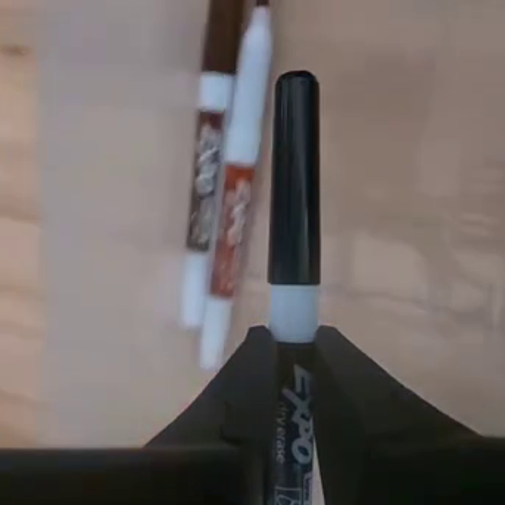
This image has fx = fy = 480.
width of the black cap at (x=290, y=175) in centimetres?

about 1.0 cm

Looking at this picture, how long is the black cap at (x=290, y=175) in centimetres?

about 4.6 cm

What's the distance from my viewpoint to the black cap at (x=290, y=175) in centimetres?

about 10.2 cm

